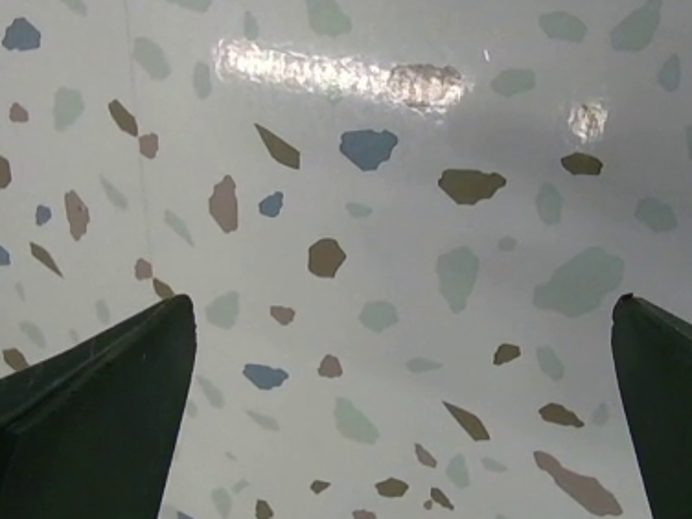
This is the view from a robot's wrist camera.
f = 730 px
Compute the depth of point column 249, row 194 in camera coordinates. I need it in centimetres. A rough figure will do. Return JSON. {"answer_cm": 24}
Compute the depth of point column 387, row 208 in camera coordinates. I need it in centimetres. A rough figure will do. Return JSON. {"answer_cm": 21}
Compute the depth of point column 571, row 278 in camera coordinates. I need it in centimetres. A rough figure will do. Return JSON. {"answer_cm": 19}
Compute the depth of point column 567, row 394 in camera coordinates. I need it in centimetres. A rough figure will do. Return JSON. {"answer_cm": 21}
Compute the depth of point column 345, row 398 in camera coordinates. I need it in centimetres. A rough figure will do. Return JSON. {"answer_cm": 25}
Compute the depth of point column 560, row 475 in camera coordinates. I need it in centimetres. A rough figure will do. Return JSON. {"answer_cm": 22}
